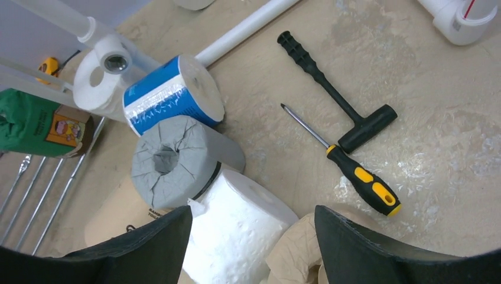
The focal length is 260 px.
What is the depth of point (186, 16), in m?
0.497
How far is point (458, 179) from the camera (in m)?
0.276
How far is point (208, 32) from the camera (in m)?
0.464
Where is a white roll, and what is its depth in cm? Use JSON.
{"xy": [176, 91], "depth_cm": 32.4}
